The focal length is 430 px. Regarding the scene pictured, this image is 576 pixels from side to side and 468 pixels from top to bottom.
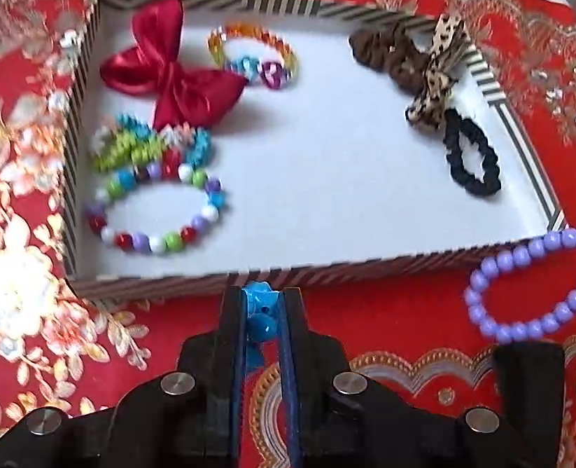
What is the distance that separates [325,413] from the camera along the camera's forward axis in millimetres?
81

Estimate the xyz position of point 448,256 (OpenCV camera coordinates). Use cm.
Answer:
(9.6, 1.4, 24.5)

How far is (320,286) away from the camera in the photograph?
0.251 m

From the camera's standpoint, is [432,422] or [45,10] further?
[45,10]

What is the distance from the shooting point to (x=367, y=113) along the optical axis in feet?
1.050

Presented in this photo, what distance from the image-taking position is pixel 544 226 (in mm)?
296

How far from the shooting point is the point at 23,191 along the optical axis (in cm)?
22.9

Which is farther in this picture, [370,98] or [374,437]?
[370,98]

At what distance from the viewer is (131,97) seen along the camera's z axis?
0.273 meters

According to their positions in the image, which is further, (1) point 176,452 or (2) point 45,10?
(2) point 45,10

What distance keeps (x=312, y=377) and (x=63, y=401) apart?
16.5 cm

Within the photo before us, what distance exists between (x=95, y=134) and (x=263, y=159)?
109 millimetres

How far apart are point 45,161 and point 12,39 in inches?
5.41

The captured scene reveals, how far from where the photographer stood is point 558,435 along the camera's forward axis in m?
0.208

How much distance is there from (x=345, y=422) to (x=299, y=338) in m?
0.027

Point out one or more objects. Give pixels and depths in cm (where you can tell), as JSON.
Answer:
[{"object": "blue spiral bracelet", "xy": [262, 317]}, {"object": "leopard-print bow", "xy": [435, 78], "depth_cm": 28.8}, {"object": "black scrunchie", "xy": [470, 155], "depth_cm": 32.9}, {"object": "red bow", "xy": [169, 67], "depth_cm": 26.6}, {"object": "purple bead bracelet", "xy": [530, 288]}]

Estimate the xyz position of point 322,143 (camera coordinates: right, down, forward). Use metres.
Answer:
(0.024, -0.063, 0.296)

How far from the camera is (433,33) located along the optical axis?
36.9 cm
